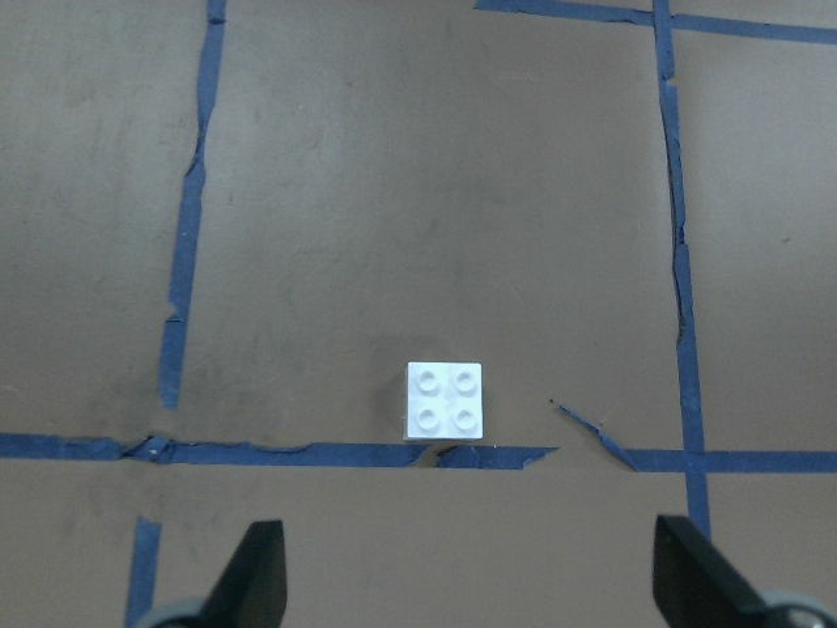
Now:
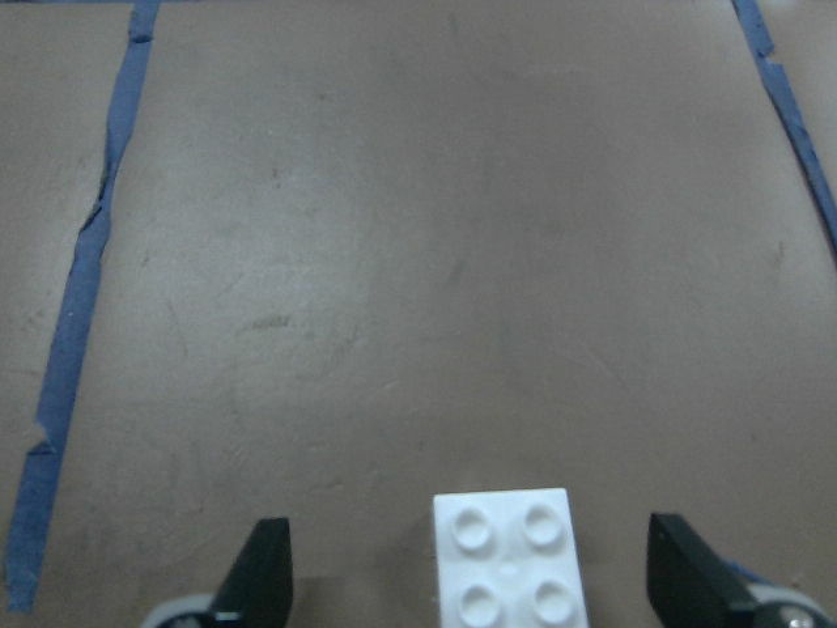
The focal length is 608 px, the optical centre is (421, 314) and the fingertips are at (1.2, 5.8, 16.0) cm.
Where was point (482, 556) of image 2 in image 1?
[432, 395]
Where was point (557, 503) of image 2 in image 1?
[475, 371]
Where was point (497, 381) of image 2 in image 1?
[451, 298]
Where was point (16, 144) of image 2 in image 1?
[134, 104]
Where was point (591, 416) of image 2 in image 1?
[504, 322]
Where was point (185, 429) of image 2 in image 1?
[260, 314]
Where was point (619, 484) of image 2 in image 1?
[514, 362]
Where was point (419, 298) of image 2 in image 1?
[407, 241]
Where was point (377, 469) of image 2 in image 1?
[376, 344]
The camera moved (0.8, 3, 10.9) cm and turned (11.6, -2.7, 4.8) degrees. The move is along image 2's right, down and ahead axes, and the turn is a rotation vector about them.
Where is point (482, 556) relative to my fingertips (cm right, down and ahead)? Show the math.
In image 1: (432, 395)
Lens distortion: small
Without the rotation = (432, 395) rotated by (-11.6, 2.7, -4.8) degrees = (474, 523)
Shift in y = 523 − 556 = -33 px
Pixels from centre = 523 − 314 = 209 px
Depth = (focal length × move down − pixels from centre × move ahead) / shift = (608 × 3 − 209 × 10.9) / (-33) = (1824 − 2278.1) / (-33) = -454.1 / (-33) = 13.8 cm
Right of the camera = (x − centre x) × depth / focal length = (482 − 421) × 13.8 / 608 = 1.4 cm
Down from the camera = (y − centre y) × depth / focal length = (556 − 314) × 13.8 / 608 = 5.5 cm
Offset = (right, down, depth) − fingertips = (1.4, 5.5, 13.8) − (1.2, 5.8, 16.0) = (0.2, -0.3, -2.2) cm
Between the fingers? yes
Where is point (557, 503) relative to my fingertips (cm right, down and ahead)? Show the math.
In image 1: (475, 371)
Lens distortion: small
Without the rotation = (475, 371) rotated by (-11.6, 2.7, -4.8) degrees = (517, 494)
Shift in x = 517 − 557 = -40 px
Pixels from centre = 517 − 421 = 96 px
Depth = (focal length × move right − pixels from centre × move ahead) / shift = (608 × 0.8 − 96 × 10.9) / (-40) = (486.4 − 1046.4) / (-40) = -560 / (-40) = 14.0 cm
Right of the camera = (x − centre x) × depth / focal length = (557 − 421) × 14.0 / 608 = 3.1 cm
Down from the camera = (y − centre y) × depth / focal length = (503 − 314) × 14.0 / 608 = 4.4 cm
Offset = (right, down, depth) − fingertips = (3.1, 4.4, 14.0) − (1.2, 5.8, 16.0) = (1.9, -1.4, -2.0) cm
Between the fingers? maybe
